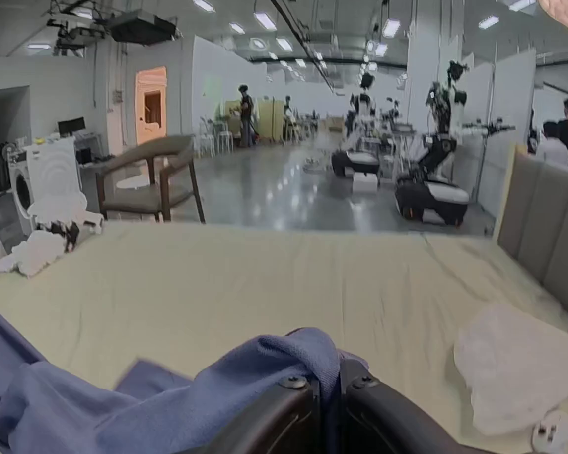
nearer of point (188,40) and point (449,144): point (449,144)
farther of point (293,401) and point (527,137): point (527,137)
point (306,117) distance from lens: 711 cm
